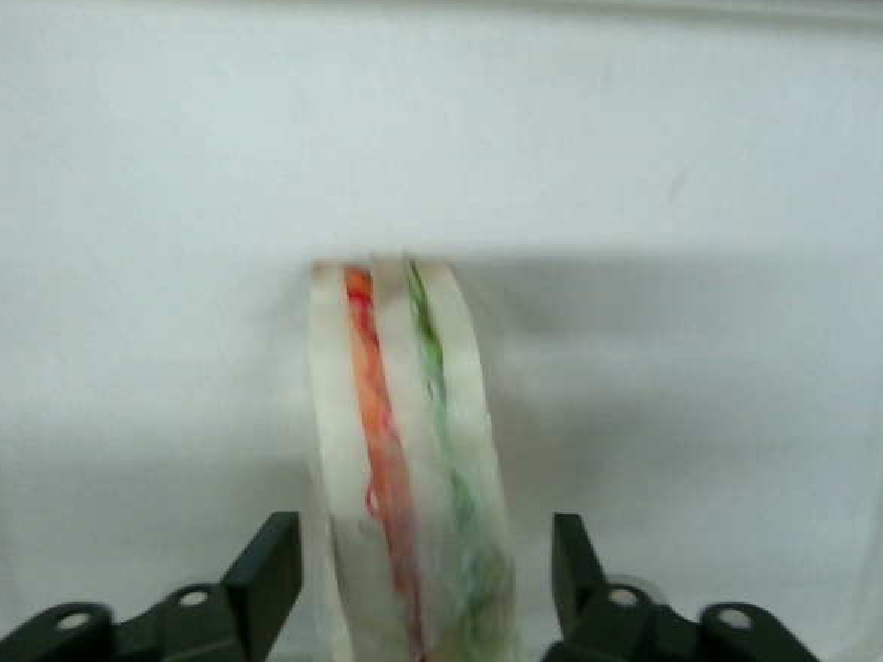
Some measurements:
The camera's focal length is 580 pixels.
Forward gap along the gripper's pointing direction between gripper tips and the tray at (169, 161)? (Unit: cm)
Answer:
Looks like 3.9 centimetres.
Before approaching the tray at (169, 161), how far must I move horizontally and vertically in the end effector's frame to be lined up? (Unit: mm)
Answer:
Move the gripper 84 millimetres to the left and 107 millimetres up.
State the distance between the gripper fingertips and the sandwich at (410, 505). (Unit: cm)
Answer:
Roughly 1.7 centimetres.
